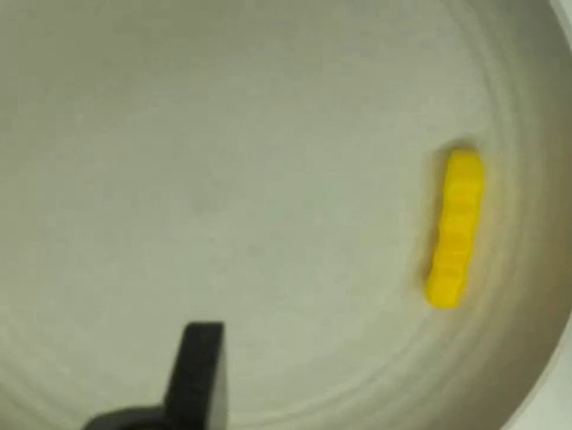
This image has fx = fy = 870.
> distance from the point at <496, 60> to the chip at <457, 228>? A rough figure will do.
Approximately 6 centimeters.
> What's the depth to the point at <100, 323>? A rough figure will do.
Around 32 centimeters.
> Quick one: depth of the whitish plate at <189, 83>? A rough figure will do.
The depth is 29 centimeters.
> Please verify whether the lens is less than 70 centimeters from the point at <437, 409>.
Yes
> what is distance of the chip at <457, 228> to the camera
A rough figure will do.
Depth: 29 centimeters.
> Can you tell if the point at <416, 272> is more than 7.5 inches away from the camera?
Yes
